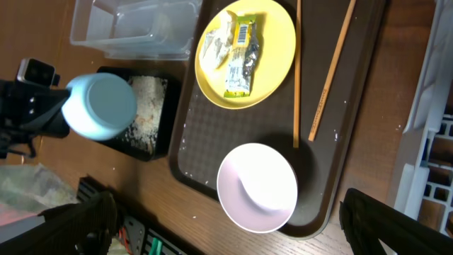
Operator: For the yellow plate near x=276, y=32, give the up-or-down offset from the gripper's boresight in the wrist image. Answer in cm. Format: JSON Use signs: + is up.
Robot: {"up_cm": 5.7}
Operator: depth of the white-pink bowl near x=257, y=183
Answer in cm. Format: JSON
Robot: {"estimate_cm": 34.9}
Operator: For the white-pink bowl, what's the left/right correction for the gripper? Answer in cm. Format: JSON Positive means right.
Robot: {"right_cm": 4.8}
Operator: lateral offset of the yellow plate from the gripper fingers? Answer in cm. Format: JSON Use signs: + is right.
Robot: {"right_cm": 7.8}
Operator: Advance the TCP 60 centimetres along its approach direction: would it remain short of the yellow plate? Format: JSON
Robot: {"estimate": false}
Operator: From the fingertips, how far forward (along the gripper axis) is the thin wooden chopstick near x=318, y=115? Answer in cm. Format: JSON
Robot: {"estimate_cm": 22.0}
